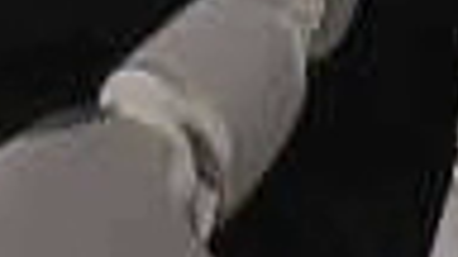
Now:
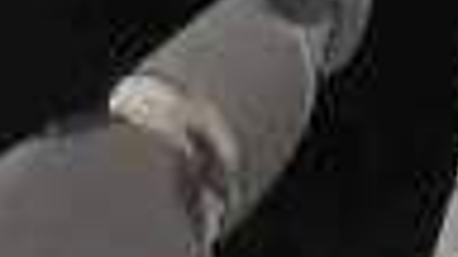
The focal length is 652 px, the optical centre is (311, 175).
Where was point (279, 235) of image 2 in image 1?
out of view
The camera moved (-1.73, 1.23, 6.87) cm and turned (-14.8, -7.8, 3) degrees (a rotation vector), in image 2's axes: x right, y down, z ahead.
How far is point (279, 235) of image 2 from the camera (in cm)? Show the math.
Match in image 1: out of view, so can't triangulate
Depth ≈ 60.3 cm
